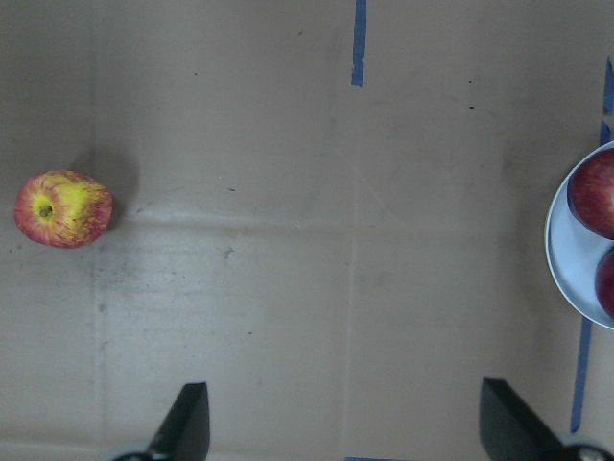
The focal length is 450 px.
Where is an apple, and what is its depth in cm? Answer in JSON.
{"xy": [62, 208], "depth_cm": 36.5}
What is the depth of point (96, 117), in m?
0.422
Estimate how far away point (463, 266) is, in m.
0.426
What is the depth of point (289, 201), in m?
0.424
